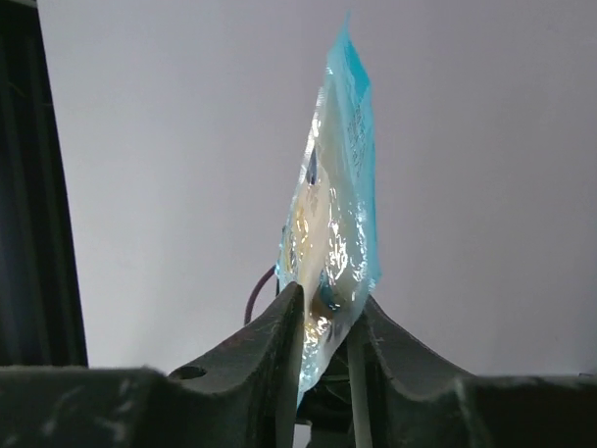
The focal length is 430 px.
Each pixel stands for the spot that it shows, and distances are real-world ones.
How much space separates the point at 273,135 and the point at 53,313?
2.281 metres

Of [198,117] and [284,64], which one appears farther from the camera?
[198,117]

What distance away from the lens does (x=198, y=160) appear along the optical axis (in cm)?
70.9

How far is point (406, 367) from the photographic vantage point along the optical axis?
0.242 feet

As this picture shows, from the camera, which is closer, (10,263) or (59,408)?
(59,408)

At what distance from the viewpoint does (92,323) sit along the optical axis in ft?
2.852

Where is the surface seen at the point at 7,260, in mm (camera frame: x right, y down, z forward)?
(-1465, 185, 2257)

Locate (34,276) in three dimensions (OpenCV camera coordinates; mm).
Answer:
(-1392, 282, 2358)

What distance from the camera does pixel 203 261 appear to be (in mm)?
750

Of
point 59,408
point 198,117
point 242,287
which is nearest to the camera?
point 59,408

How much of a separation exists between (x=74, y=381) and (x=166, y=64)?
2.386ft

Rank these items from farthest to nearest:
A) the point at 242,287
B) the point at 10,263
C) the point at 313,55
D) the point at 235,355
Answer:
the point at 10,263 > the point at 242,287 > the point at 313,55 > the point at 235,355

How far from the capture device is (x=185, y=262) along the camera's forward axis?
0.762 meters

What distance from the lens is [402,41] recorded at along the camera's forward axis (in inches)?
22.68

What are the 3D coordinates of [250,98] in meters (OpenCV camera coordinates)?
(-0.072, -0.192, 0.661)

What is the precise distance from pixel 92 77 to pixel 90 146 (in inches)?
4.50

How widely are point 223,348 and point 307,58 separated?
0.597m

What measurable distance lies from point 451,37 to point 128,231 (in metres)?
0.616

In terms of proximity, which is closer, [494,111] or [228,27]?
[494,111]

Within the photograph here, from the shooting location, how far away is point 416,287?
65.0cm

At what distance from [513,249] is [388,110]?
10.70 inches

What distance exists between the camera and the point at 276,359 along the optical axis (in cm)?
8.0

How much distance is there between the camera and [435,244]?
625 millimetres
